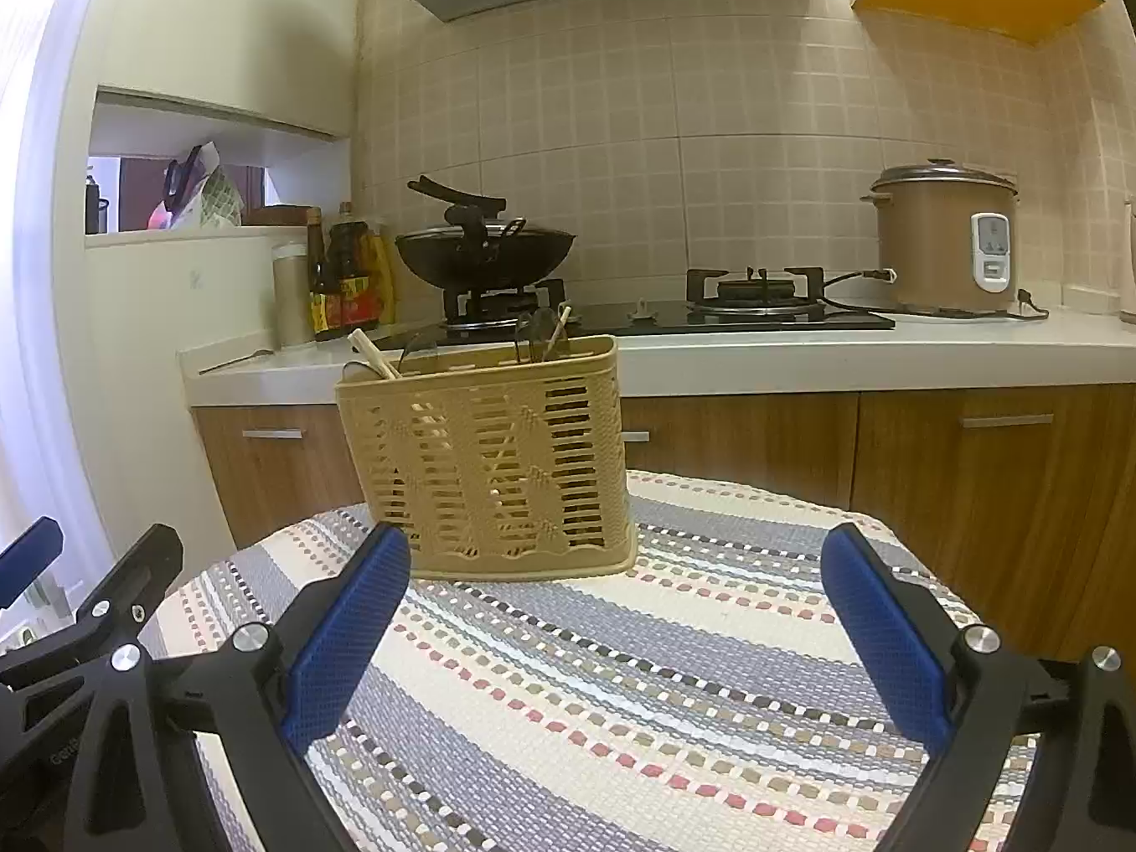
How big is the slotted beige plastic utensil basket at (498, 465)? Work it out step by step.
Real size ≈ 16.4 cm
Opposite edges: (473, 349), (498, 579)
Apparent size = sqrt((498 - 473)^2 + (579 - 349)^2) = 231 px
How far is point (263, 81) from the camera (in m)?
0.74
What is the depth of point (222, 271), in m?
0.73
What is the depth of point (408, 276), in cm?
115.3
